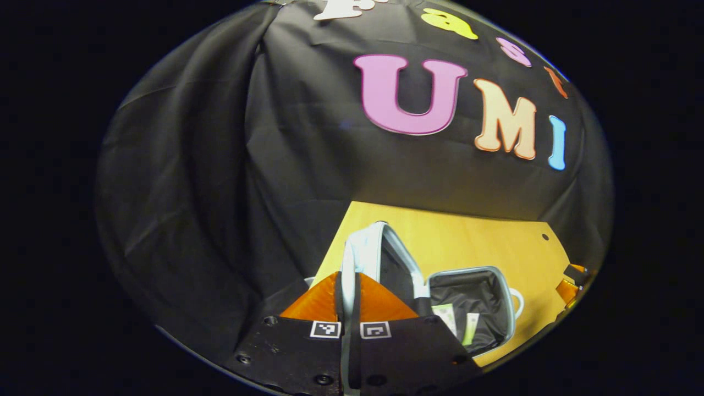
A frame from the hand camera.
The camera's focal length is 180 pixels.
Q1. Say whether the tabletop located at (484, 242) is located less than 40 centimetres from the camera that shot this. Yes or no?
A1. No.

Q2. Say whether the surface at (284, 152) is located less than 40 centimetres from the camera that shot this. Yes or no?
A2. No.

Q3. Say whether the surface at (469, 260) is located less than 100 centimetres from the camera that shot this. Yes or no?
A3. Yes.

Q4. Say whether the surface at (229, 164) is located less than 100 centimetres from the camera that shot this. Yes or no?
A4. Yes.

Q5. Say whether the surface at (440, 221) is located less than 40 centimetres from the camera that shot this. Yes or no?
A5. No.

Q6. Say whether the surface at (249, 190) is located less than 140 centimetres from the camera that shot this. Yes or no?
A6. Yes.

